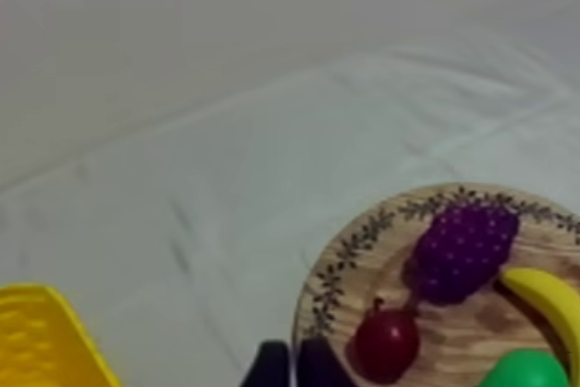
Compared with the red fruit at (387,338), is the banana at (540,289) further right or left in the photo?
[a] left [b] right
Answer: b
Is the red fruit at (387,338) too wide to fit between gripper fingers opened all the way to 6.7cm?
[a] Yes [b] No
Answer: b
